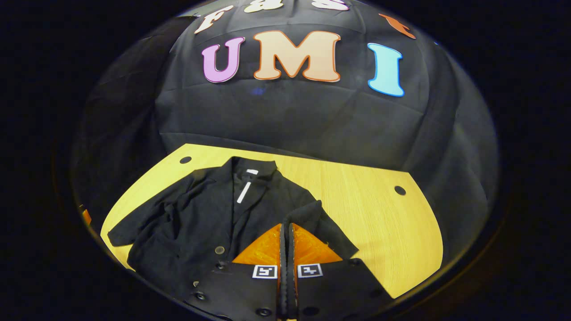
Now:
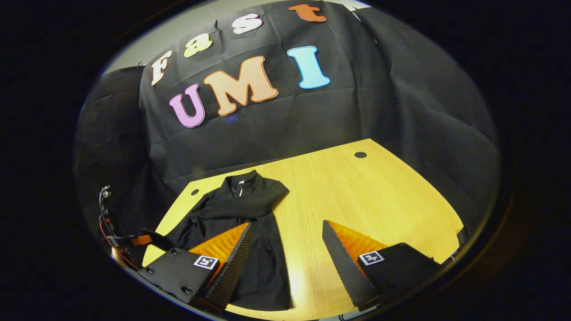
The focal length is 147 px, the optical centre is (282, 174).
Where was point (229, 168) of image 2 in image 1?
[237, 143]
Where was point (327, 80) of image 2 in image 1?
[401, 92]
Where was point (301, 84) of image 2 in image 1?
[370, 83]
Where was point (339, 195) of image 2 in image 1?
[372, 239]
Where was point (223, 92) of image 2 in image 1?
[272, 53]
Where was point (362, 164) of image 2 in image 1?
[400, 203]
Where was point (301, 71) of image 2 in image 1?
[376, 69]
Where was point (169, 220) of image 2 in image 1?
[139, 191]
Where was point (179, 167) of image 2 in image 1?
[181, 122]
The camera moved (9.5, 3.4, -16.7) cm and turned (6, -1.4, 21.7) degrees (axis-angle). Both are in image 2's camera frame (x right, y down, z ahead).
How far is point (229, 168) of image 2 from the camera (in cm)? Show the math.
Match in image 1: (237, 143)
Lens distortion: too large to triangulate
Depth by eye ≈ 91.5 cm
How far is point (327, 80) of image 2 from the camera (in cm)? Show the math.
Match in image 1: (401, 92)
Lens distortion: too large to triangulate
Depth by eye ≈ 55.2 cm
